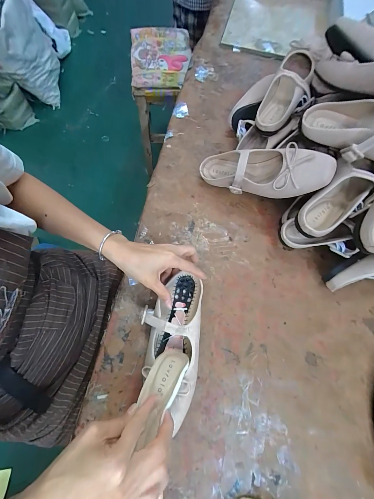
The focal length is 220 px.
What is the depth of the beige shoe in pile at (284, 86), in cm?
44.7
